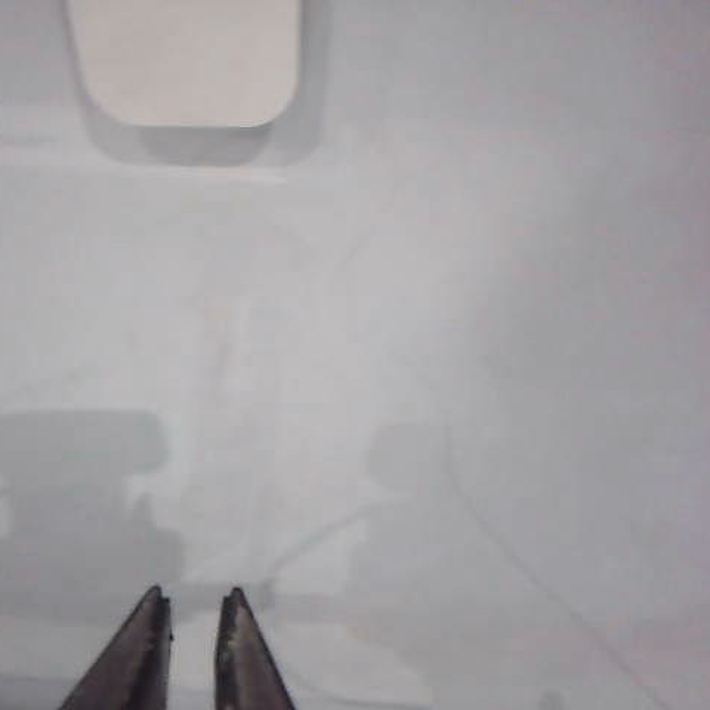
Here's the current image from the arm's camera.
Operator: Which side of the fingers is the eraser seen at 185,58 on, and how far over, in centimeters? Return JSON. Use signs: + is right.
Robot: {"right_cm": -1.5}
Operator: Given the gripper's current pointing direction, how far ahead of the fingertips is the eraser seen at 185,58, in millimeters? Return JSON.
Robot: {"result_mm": 141}
